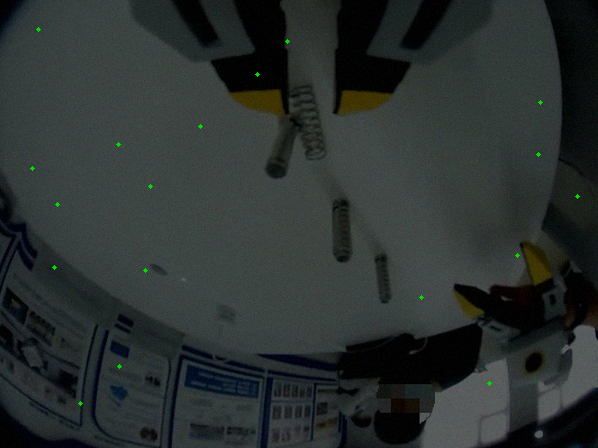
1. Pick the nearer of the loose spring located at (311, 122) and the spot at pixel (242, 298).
Pretty sure it's the loose spring located at (311, 122).
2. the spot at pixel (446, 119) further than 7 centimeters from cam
yes
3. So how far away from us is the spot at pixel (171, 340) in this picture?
152.6 centimeters from the camera.
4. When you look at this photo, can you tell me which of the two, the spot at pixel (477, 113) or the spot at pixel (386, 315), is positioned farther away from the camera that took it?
It's the spot at pixel (386, 315).
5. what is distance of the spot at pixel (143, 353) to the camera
About 142.4 centimeters.
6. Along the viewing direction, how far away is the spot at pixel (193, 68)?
About 11.8 centimeters from the camera.
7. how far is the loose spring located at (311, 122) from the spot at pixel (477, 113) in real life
About 12.5 centimeters, straight-line.
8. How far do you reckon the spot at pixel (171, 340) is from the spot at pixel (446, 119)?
Somewhere around 209.4 centimeters.
